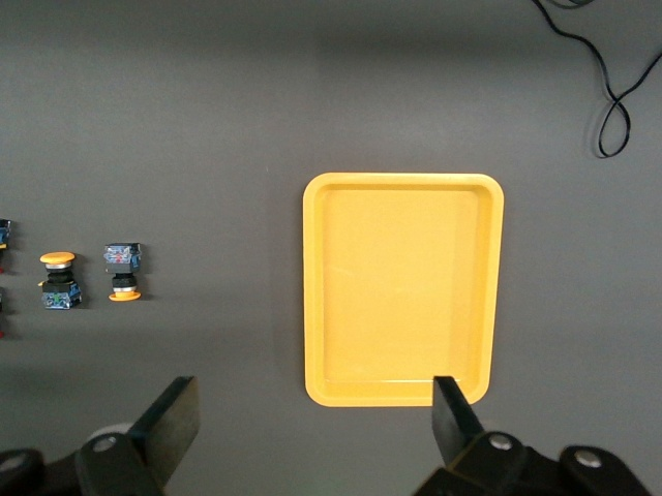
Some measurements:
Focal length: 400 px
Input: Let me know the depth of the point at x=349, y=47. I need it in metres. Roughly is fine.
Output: 0.52 m
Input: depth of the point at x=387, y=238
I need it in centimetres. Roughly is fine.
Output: 56 cm
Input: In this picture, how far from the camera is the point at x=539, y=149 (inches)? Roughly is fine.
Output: 21 in
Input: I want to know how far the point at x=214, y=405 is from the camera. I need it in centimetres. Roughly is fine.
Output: 61 cm
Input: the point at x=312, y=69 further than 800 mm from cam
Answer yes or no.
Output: No
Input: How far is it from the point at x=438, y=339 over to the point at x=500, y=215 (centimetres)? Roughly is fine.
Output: 20 cm
